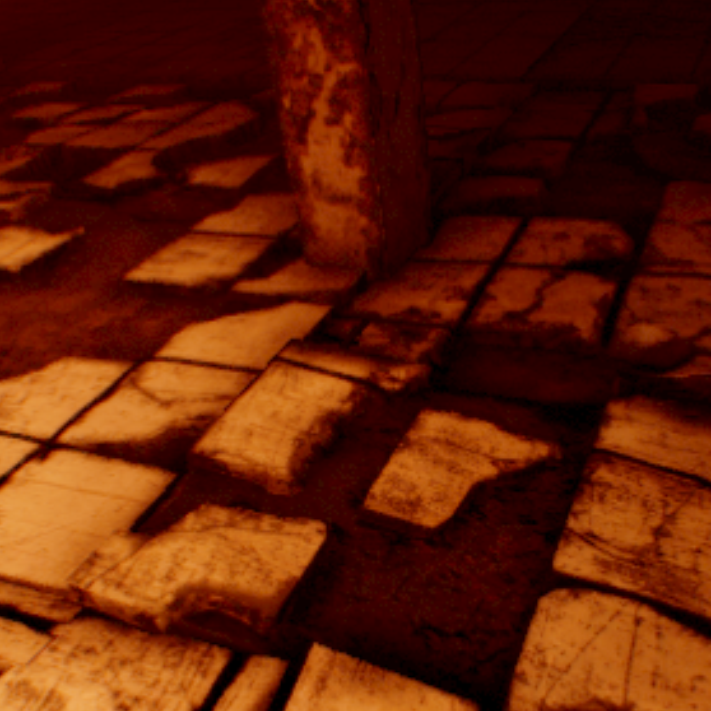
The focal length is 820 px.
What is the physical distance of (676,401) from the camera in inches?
108

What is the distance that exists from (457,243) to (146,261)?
1.46m

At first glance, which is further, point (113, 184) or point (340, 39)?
point (113, 184)

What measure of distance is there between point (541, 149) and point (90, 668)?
3.93 m

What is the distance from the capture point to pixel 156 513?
91.8 inches

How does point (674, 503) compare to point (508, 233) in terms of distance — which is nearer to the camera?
point (674, 503)

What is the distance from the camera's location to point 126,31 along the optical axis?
365 inches

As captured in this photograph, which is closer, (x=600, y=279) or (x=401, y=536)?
(x=401, y=536)

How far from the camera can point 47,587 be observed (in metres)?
2.19

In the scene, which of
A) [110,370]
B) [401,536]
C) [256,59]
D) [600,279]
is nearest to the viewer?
[401,536]

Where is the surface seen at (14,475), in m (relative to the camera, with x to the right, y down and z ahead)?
(-1.07, 0.40, 2.64)

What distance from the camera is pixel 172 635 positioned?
201 cm

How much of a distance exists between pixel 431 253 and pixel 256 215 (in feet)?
3.40

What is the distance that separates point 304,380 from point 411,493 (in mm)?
633

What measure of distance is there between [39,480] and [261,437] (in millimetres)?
712

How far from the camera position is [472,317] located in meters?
3.27

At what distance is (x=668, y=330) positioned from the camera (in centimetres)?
298

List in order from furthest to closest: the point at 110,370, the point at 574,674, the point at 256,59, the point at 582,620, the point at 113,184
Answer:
the point at 256,59 > the point at 113,184 > the point at 110,370 > the point at 582,620 > the point at 574,674

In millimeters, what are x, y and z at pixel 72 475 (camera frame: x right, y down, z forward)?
(-877, 391, 2600)

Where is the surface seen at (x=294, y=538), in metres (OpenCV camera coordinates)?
(-0.16, 0.50, 2.17)

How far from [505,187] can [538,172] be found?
334mm

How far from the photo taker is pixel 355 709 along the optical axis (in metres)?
1.63

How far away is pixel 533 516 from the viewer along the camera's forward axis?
2341mm
